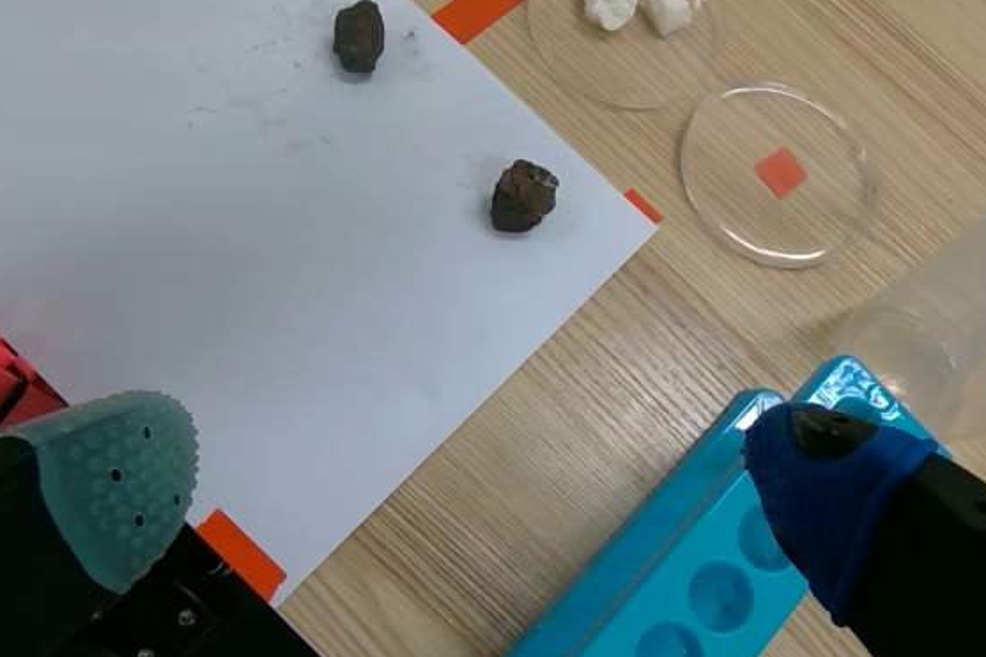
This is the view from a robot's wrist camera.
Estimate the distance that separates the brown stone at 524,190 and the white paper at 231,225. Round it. approx. 11 cm
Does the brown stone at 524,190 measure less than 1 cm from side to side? no
